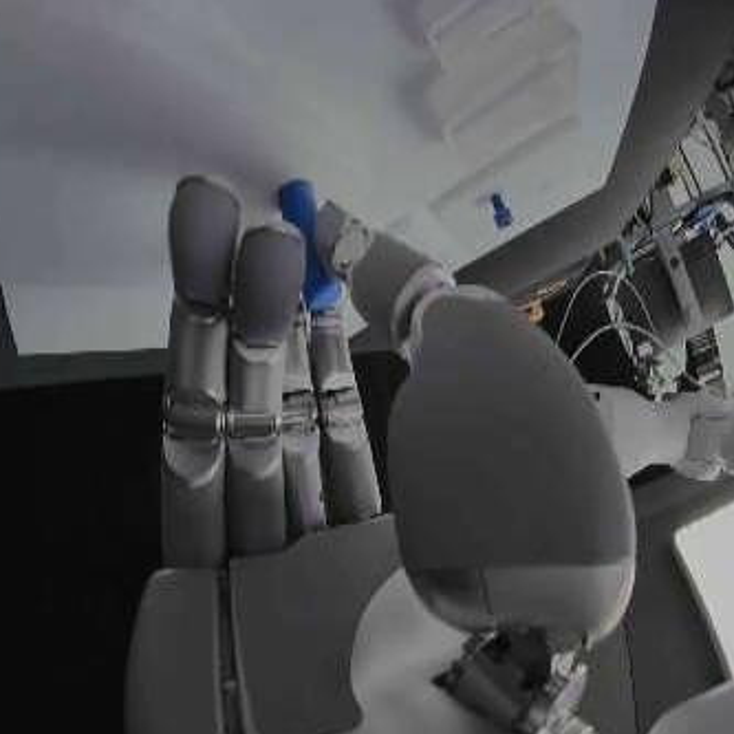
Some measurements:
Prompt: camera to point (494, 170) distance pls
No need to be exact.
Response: 0.16 m

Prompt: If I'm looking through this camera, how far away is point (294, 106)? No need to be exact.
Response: 0.09 m

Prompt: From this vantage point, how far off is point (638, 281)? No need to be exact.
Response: 0.94 m

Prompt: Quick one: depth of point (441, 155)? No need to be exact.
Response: 0.15 m

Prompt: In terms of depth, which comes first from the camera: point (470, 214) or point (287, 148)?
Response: Point (287, 148)

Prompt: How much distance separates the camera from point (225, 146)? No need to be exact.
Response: 0.09 m

